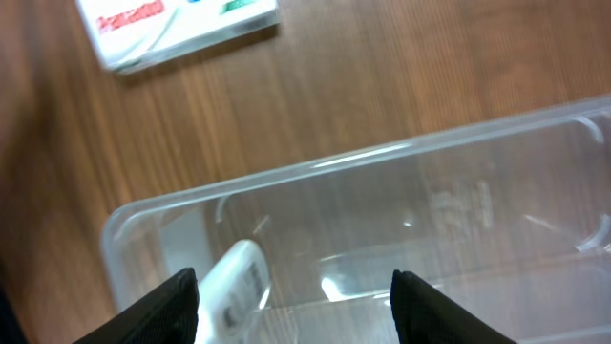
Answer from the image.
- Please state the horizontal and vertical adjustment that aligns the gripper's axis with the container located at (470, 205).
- right: 124 millimetres, down: 48 millimetres
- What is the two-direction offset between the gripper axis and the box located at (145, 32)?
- left: 103 millimetres, up: 70 millimetres
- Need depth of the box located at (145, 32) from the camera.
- 199 millimetres
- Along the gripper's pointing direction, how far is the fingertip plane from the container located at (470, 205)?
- 127 millimetres
